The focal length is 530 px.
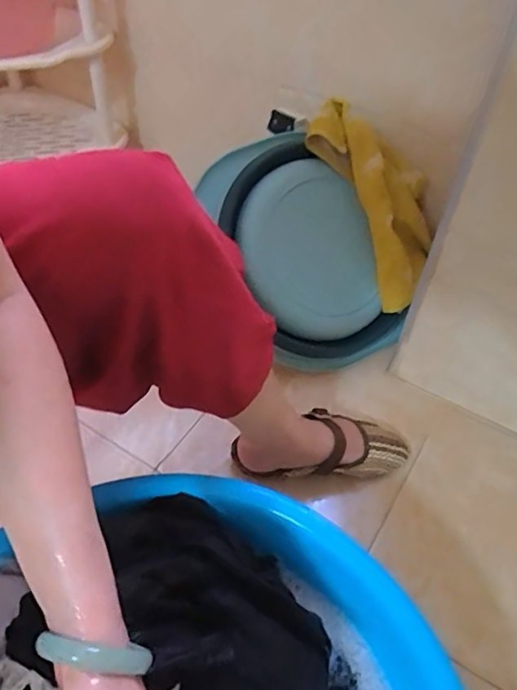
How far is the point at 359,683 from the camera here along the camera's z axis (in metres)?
0.50

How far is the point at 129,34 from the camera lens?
1.06 meters

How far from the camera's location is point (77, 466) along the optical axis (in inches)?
13.24

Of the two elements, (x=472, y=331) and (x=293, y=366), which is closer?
(x=472, y=331)

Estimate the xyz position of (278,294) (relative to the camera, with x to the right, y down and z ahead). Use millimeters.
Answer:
(31, -79, 828)

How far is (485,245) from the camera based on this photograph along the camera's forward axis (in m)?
0.68

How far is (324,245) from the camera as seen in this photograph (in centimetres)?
85.1

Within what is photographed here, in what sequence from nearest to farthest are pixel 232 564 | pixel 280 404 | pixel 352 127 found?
pixel 232 564 < pixel 280 404 < pixel 352 127

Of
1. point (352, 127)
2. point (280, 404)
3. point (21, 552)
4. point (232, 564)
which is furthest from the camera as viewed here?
point (352, 127)

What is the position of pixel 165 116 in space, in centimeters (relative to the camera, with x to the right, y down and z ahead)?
(-19.8, -48.5, 113.3)

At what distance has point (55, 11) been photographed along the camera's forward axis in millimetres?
984

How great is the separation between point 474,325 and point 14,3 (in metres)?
1.00

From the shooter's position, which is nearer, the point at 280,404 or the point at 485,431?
the point at 280,404

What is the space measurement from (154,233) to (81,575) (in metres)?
0.23

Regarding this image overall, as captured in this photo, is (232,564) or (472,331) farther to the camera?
(472,331)

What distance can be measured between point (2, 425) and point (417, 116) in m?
0.70

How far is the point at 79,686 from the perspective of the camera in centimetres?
29.1

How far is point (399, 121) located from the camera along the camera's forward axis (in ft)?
2.73

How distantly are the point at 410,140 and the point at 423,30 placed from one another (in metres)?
0.18

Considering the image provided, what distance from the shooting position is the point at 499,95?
0.57 m

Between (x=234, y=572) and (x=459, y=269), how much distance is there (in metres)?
0.48

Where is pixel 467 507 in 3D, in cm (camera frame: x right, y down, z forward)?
(28.7, 22.4, 73.4)

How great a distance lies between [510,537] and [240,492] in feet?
1.32
